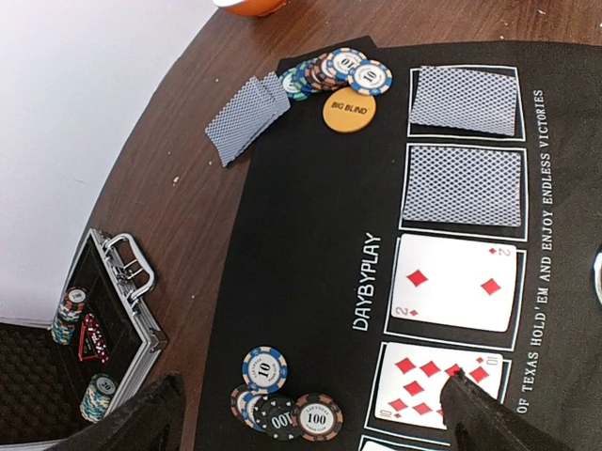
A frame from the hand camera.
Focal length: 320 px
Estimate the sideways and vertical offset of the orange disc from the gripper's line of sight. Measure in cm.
3.0 centimeters to the right; 7.5 centimeters up.
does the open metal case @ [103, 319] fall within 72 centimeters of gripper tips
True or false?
True.
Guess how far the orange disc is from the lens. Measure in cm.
26.2 centimeters.
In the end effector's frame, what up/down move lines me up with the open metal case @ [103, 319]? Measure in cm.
16.8 centimeters down.
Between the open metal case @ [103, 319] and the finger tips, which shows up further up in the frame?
The open metal case @ [103, 319].
